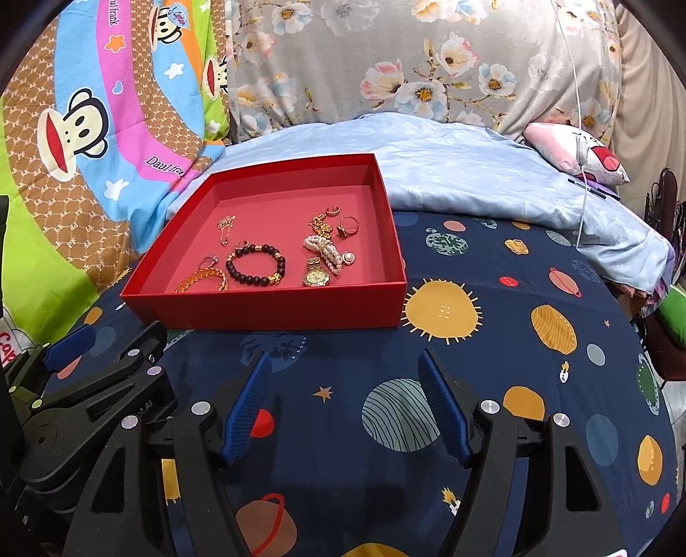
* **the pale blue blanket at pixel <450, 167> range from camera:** 45.9 centimeters
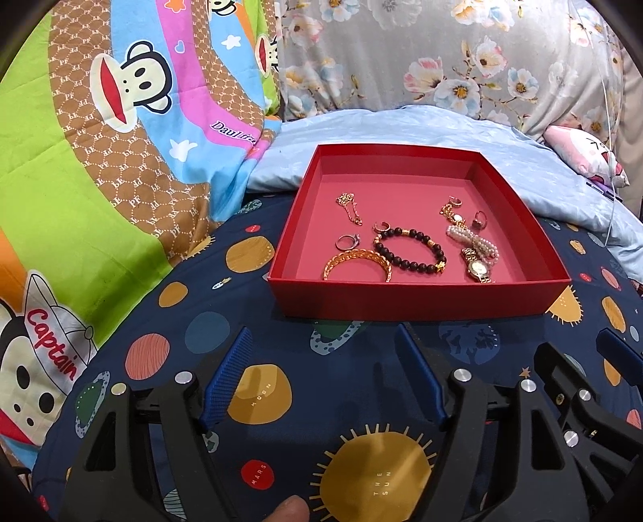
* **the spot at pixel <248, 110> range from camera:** 53.1 centimeters
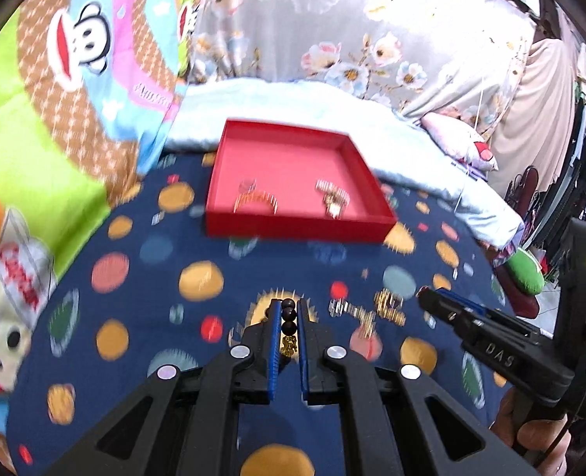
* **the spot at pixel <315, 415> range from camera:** 15.3 centimeters
